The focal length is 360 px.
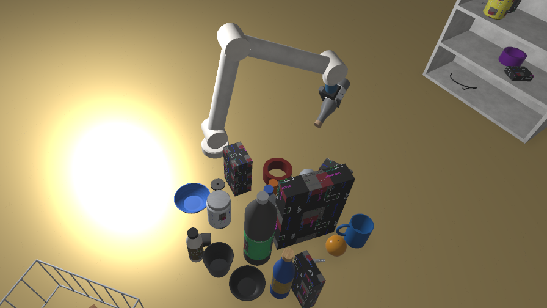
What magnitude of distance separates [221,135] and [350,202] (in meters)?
0.524

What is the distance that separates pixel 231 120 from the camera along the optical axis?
1542 millimetres

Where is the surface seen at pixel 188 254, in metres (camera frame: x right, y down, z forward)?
(-0.255, 0.303, 1.096)

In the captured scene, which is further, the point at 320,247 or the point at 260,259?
the point at 320,247

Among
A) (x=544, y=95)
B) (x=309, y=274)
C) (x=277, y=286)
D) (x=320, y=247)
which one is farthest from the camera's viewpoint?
(x=544, y=95)

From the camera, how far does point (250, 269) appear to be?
1088 mm

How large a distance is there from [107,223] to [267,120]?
73.9cm

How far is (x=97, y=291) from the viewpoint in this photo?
103.4 cm

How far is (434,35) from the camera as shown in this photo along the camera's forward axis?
2157mm

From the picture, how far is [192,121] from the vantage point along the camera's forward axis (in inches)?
59.71

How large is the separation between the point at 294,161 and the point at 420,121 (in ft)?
2.106

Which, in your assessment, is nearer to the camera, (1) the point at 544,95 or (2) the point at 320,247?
(2) the point at 320,247

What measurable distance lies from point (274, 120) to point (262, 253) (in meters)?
0.660

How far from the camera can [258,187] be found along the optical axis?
51.91 inches

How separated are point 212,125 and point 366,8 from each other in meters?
1.548

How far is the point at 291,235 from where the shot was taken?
112.2cm

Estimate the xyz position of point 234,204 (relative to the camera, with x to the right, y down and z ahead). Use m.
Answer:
(-0.135, 0.175, 1.264)

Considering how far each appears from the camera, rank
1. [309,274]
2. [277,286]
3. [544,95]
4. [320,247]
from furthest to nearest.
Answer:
[544,95] > [320,247] > [277,286] > [309,274]

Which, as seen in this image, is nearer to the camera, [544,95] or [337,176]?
[337,176]

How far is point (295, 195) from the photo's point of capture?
3.120 feet

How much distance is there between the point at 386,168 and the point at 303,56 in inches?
22.37

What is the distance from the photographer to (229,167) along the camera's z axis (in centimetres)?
121.9

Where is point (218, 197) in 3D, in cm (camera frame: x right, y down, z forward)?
(-17.0, 13.4, 113.4)
